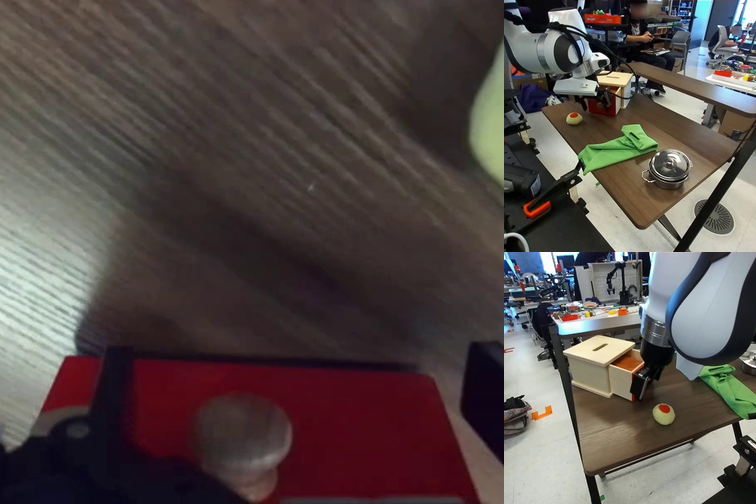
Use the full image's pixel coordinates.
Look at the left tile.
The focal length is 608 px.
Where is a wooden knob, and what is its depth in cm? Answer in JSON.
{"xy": [244, 435], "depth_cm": 14.1}
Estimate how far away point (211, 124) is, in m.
0.153
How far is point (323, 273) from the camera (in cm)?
17.5
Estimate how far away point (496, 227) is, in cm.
16.1
